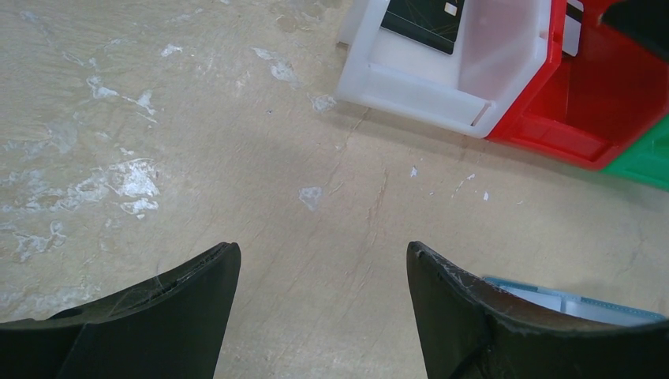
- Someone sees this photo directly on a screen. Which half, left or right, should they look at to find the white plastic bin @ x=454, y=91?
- Right.
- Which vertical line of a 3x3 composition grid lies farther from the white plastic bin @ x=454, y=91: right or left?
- Left.
